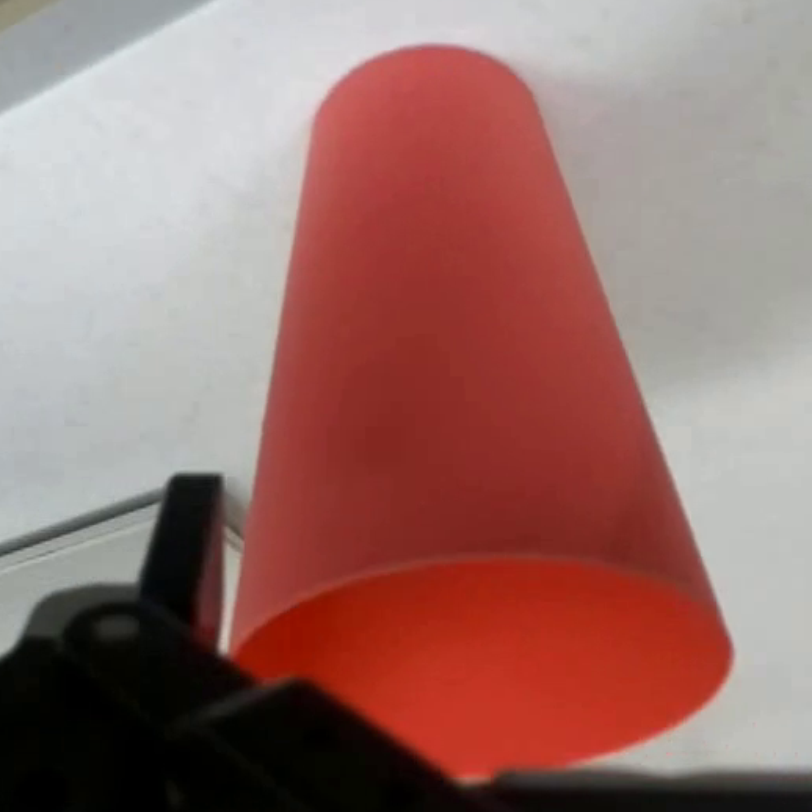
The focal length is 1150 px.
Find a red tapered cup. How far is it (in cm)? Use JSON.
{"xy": [464, 511], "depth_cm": 17.1}
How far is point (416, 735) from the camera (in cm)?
23.0
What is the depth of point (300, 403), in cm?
20.7
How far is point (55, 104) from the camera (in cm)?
28.7
